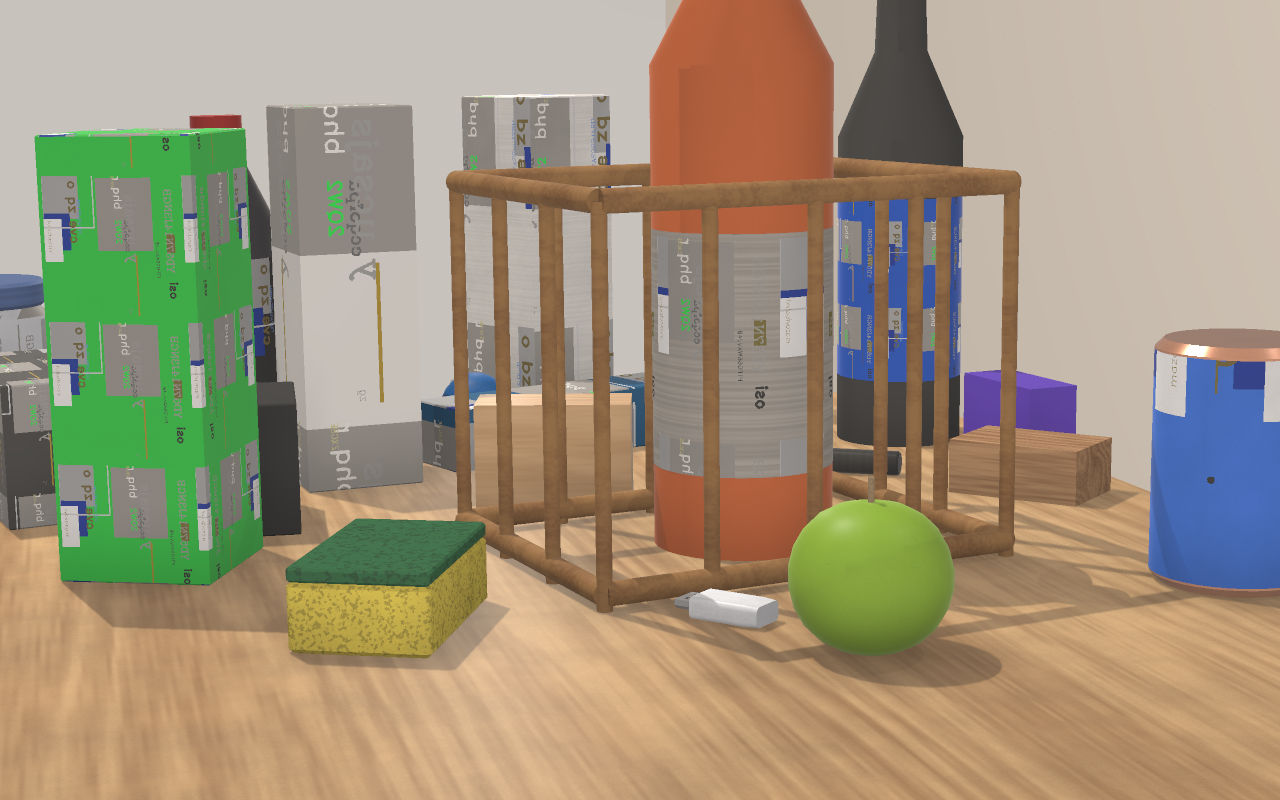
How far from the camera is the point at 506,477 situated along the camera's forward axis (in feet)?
3.252

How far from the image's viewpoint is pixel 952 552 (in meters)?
0.973

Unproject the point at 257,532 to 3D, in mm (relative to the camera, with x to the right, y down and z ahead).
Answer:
(-186, 65, 1016)

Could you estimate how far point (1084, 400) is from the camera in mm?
5632

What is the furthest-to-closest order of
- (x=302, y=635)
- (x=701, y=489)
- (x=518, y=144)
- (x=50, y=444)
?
1. (x=518, y=144)
2. (x=50, y=444)
3. (x=701, y=489)
4. (x=302, y=635)

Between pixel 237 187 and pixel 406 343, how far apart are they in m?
0.202

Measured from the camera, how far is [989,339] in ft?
19.295

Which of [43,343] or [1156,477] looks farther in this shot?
[43,343]

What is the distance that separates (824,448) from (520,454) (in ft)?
0.604

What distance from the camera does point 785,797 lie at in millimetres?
674

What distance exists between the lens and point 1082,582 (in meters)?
0.940

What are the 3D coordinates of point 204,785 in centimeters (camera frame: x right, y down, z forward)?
(-14.5, 12.8, 69.2)

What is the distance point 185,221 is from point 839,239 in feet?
1.570

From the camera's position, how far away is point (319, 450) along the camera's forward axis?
3.778ft

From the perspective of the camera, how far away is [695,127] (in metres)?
0.961

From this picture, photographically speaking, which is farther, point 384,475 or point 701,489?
point 384,475

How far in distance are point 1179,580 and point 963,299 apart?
5082 millimetres
